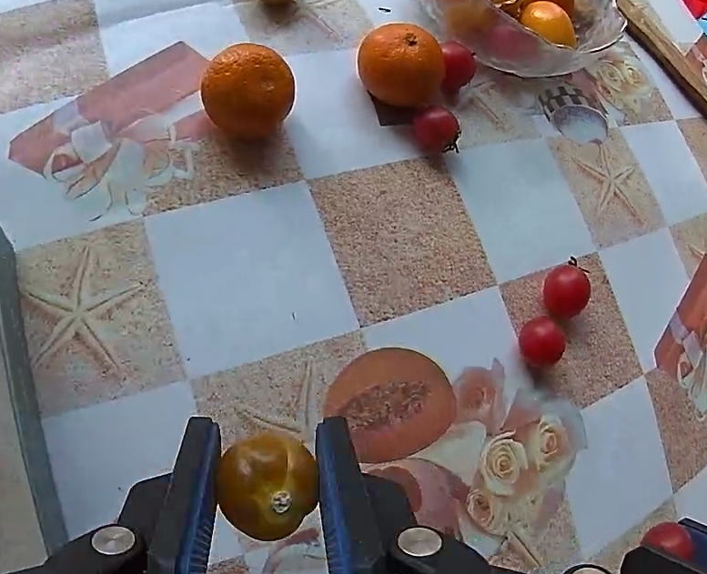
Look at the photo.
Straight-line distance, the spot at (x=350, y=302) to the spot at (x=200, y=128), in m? 0.093m
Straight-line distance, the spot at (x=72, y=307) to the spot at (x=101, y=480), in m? 0.062m
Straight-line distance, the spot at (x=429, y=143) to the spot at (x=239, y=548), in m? 0.178m
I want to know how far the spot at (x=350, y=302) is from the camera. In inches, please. It's roughly 8.4in from the lens.
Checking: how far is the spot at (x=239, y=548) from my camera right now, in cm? Depth: 17.3cm.
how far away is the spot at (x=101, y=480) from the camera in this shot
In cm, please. 16.6cm from the camera.
